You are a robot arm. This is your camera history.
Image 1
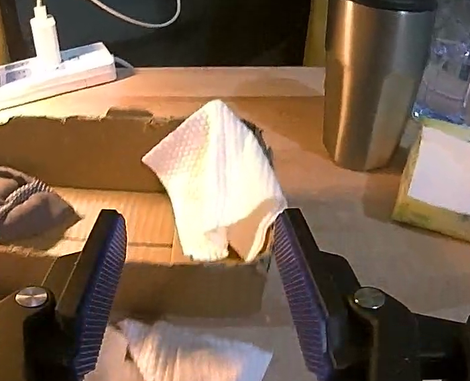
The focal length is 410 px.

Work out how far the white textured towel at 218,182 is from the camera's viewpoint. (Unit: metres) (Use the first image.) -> 0.27 meters.
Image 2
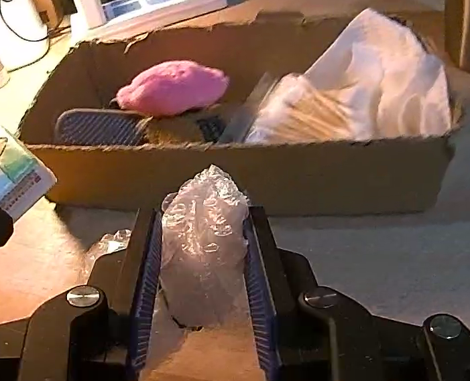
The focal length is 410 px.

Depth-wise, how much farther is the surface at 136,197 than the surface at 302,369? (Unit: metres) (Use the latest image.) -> 0.17 meters.
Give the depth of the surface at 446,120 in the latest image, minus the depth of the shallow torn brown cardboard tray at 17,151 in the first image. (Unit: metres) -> -0.12 meters.
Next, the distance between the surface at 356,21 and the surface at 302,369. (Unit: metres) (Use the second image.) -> 0.25 meters.
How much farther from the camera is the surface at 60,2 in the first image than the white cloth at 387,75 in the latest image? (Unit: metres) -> 0.50 meters.
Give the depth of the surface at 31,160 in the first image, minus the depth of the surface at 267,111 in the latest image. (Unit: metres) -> 0.05 meters.
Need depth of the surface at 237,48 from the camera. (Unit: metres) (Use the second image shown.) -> 0.29 meters.
